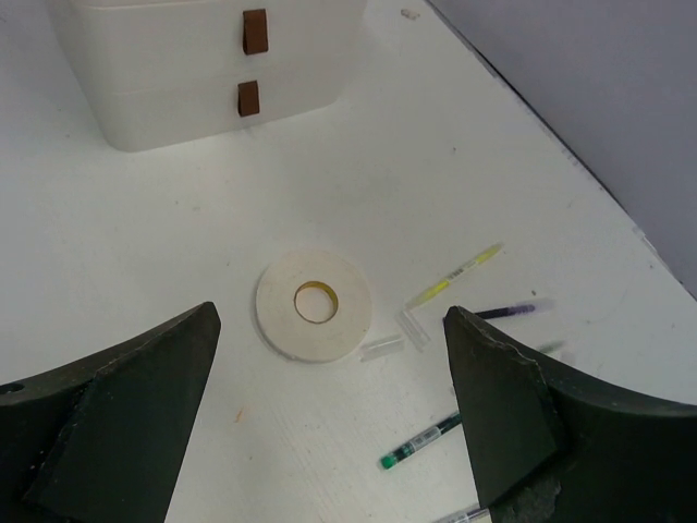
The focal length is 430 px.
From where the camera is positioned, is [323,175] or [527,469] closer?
[527,469]

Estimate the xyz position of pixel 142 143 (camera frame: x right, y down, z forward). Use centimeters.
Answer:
(-20.4, -12.3, 41.8)

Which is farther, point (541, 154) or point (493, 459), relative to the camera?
point (541, 154)

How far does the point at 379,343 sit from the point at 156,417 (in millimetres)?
315

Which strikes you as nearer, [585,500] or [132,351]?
[585,500]

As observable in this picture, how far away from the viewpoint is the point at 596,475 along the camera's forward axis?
61 millimetres

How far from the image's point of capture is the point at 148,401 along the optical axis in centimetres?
9.8

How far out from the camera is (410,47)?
0.62 metres

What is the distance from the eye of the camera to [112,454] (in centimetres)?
8.4

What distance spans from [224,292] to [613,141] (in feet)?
1.86

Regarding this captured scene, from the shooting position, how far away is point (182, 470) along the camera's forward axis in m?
0.32

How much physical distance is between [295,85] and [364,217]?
161 millimetres

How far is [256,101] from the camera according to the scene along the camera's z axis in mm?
439

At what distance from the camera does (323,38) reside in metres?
0.42

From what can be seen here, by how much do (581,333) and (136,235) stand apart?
476 millimetres

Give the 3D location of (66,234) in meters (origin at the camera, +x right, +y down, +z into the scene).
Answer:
(-0.247, -0.029, 0.370)

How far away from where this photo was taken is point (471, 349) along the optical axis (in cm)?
12.1

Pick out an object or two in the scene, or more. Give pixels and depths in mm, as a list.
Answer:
- green pen (425, 440): 374 mm
